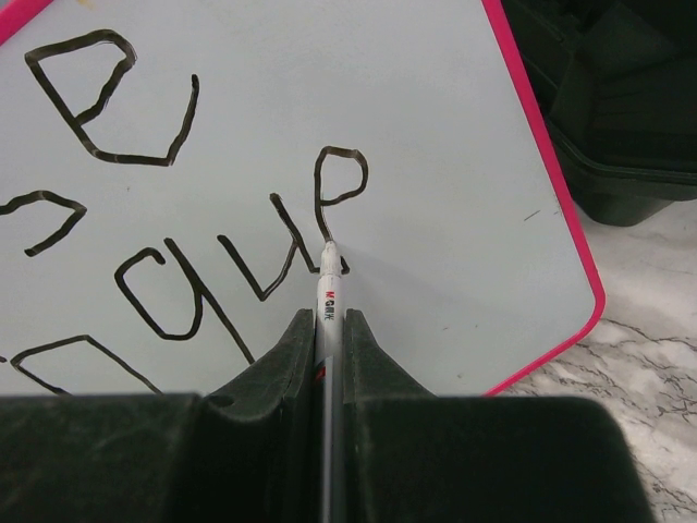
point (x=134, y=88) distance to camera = 14.3 cm.
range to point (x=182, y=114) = 15.0 cm.
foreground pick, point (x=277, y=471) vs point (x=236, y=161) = Point (x=277, y=471).
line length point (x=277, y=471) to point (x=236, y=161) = 12.4 cm.
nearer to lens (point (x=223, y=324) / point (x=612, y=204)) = Point (x=223, y=324).
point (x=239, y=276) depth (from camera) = 18.4 cm.
